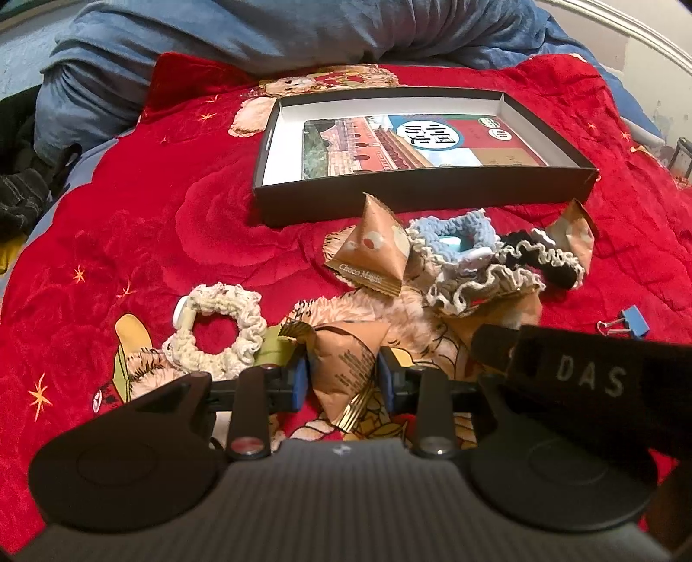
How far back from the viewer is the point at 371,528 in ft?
0.129

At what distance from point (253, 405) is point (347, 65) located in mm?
690

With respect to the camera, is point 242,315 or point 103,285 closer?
point 242,315

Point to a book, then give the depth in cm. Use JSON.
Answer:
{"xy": [411, 146], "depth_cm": 32.4}

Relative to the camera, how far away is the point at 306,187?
0.233 meters

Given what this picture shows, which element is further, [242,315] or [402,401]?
[242,315]

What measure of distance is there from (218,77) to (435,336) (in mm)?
599

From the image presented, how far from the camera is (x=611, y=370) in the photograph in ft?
0.153

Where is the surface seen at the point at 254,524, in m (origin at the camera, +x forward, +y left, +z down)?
(0.039, 0.014, 0.040)

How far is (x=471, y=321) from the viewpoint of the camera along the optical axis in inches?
6.15

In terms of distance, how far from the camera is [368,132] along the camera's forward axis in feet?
1.150

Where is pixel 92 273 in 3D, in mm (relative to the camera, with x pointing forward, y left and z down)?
(232, 231, -2)

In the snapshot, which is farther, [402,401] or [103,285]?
[103,285]

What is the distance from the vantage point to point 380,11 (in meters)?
0.465

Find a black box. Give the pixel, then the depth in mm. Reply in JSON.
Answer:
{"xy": [424, 194], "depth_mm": 246}

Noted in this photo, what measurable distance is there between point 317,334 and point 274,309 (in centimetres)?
8.1

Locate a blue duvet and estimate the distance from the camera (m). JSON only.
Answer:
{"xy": [216, 52], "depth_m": 0.454}

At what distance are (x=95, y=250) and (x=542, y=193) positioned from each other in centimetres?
41.9

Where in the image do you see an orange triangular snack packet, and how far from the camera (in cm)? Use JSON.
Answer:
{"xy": [346, 368], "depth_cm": 13.4}

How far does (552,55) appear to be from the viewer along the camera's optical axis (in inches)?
18.75

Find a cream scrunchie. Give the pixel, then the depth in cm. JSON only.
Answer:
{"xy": [216, 333], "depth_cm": 19.0}

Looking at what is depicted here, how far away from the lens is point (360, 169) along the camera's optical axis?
0.298 m
